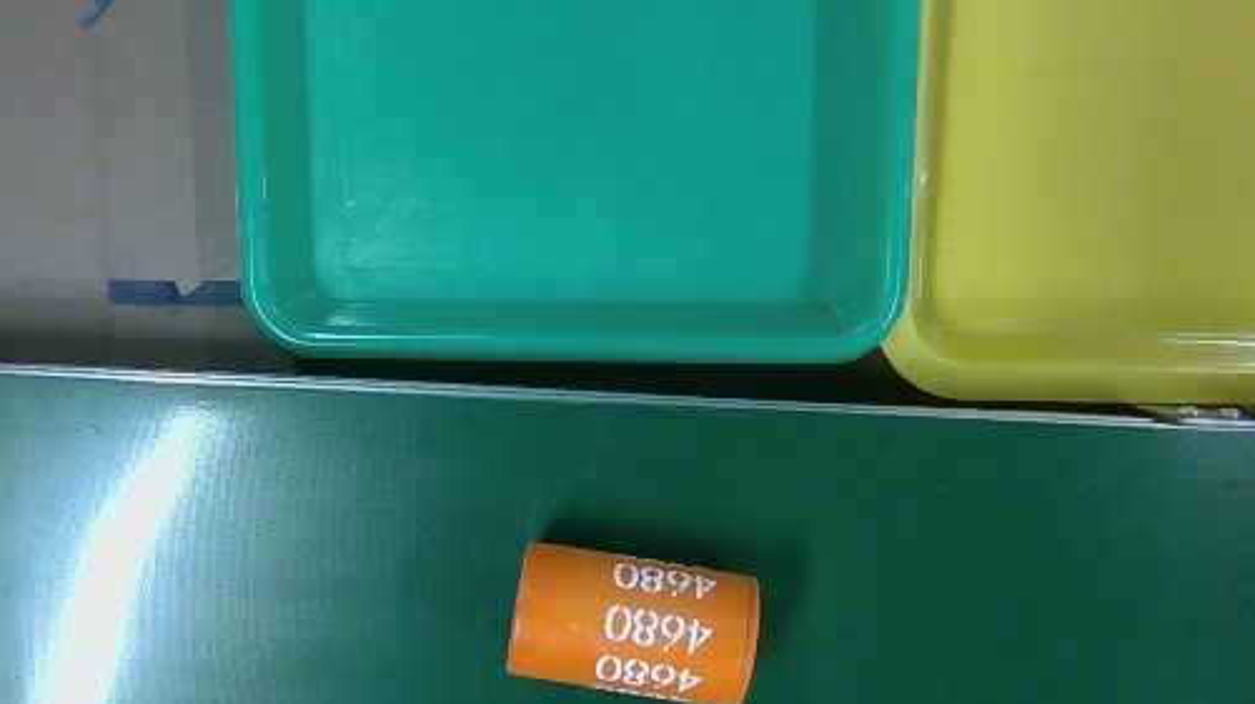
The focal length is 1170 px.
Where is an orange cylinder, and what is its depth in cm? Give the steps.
Location: (622, 625)
Edge pixels: (518, 606), (755, 646)
Size in the image = sqrt((755 - 518)^2 + (646 - 606)^2) = 240 px
True size ≈ 8.1 cm
Distance = focal length * true size / size in the image = 1170 * 8.1 / 240 = 39.5 cm
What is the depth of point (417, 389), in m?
0.407
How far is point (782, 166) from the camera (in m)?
0.455
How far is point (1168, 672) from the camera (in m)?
0.419
